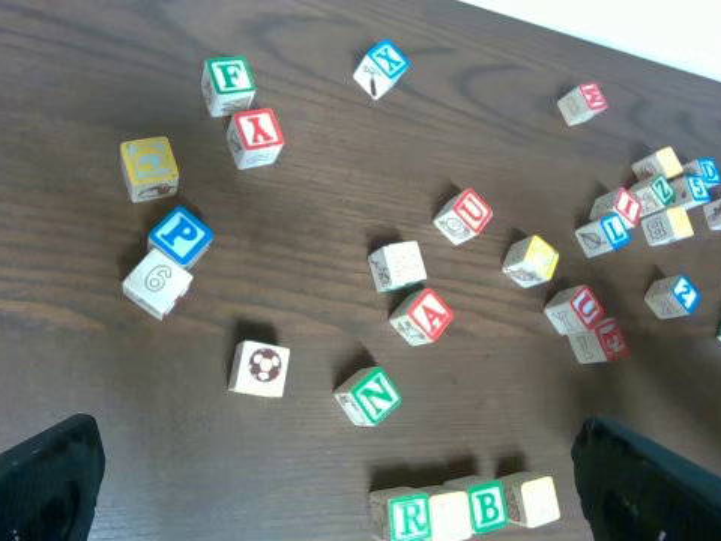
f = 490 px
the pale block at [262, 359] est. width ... 3.4 cm
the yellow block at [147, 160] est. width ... 3.0 cm
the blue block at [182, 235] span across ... 3.0 cm
